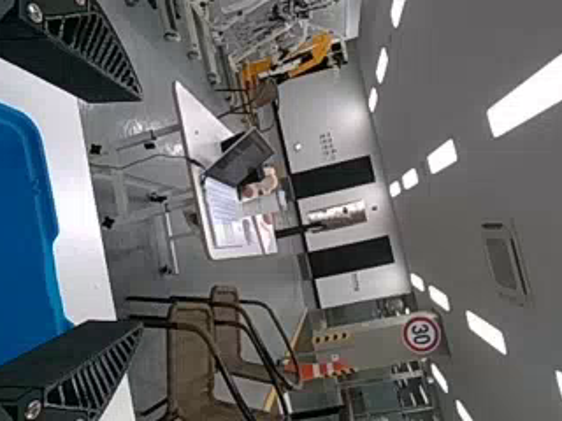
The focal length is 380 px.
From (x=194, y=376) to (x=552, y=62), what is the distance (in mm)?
2805

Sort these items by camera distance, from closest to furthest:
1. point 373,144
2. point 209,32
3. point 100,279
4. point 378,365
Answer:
point 100,279 → point 209,32 → point 378,365 → point 373,144

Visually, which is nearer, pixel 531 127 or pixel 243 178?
pixel 243 178

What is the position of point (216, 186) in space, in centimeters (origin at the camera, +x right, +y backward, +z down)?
(-22.6, -134.8, -8.4)

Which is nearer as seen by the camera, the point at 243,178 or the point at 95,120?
the point at 243,178

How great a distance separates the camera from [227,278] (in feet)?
11.89

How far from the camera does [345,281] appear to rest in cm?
965.4

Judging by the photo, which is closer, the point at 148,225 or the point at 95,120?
the point at 95,120

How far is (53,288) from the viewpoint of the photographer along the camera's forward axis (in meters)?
0.36

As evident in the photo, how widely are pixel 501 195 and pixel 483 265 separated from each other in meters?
1.25

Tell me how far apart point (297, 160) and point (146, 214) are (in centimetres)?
772.2

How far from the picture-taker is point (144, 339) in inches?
77.63

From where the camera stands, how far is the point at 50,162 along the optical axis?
0.49 meters

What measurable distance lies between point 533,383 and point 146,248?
4225 mm

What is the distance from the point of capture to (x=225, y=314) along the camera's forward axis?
1.81 m

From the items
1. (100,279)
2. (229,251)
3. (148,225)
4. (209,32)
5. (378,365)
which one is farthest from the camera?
(378,365)

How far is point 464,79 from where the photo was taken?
3.97m

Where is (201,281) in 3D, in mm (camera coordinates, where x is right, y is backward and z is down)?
(-620, -2971, 553)

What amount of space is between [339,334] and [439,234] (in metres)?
3.18

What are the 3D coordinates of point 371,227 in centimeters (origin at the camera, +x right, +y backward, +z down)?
(219.4, -925.1, 40.3)

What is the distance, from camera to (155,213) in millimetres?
1293

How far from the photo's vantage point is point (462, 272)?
218.18 inches

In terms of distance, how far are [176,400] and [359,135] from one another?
316.06 inches
